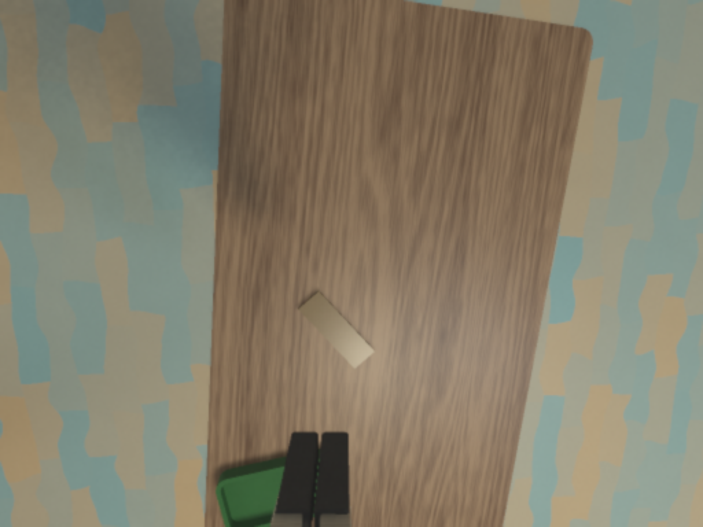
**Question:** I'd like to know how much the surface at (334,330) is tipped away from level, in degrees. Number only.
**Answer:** 0

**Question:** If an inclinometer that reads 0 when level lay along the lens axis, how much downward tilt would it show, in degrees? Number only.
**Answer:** 77

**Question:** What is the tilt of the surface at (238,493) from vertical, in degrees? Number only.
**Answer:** 90

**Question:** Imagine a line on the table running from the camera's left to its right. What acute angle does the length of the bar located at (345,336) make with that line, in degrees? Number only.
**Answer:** 49

